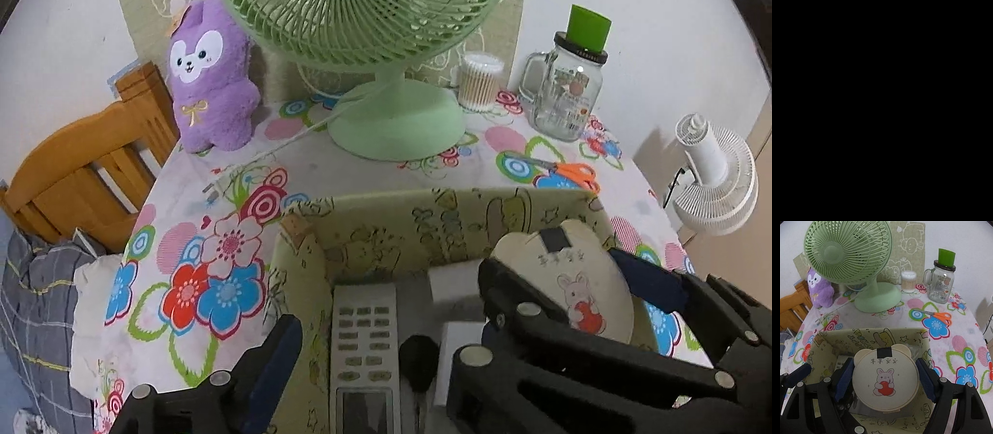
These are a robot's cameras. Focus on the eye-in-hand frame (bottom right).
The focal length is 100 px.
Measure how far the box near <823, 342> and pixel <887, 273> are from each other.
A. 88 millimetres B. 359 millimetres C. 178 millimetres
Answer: B. 359 millimetres
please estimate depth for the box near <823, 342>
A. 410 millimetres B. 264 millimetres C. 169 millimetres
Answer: C. 169 millimetres
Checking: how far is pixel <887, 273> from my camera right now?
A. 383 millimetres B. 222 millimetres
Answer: A. 383 millimetres
